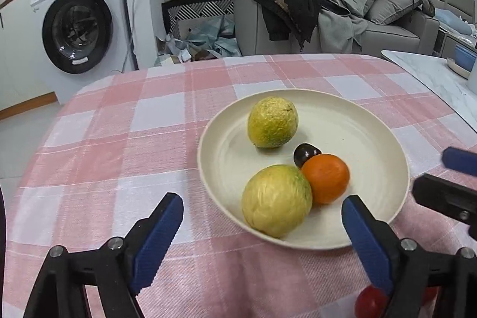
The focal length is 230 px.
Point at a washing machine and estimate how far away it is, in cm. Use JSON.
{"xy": [77, 26], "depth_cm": 100.6}
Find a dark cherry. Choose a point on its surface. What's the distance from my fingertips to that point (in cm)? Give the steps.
Where the fingertips would meet: at (262, 194), depth ≈ 13.1 cm
Dark cherry: at (305, 153), depth ≈ 20.6 cm
Forward = object depth − fingertip depth = 20.6 − 13.1 = 7.5 cm
Right of the fingertips ≈ 3.9 cm
Down from the fingertips ≈ -1.7 cm
Total distance = √(forward² + right² + down²) = √(7.5² + 3.9² + (-1.7)²) = 8.6 cm
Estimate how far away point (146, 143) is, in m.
0.25
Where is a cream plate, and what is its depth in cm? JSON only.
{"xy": [373, 138], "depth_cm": 23.6}
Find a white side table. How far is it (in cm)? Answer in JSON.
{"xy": [437, 75], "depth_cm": 72.1}
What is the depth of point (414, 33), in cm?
127.8
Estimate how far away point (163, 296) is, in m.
0.12
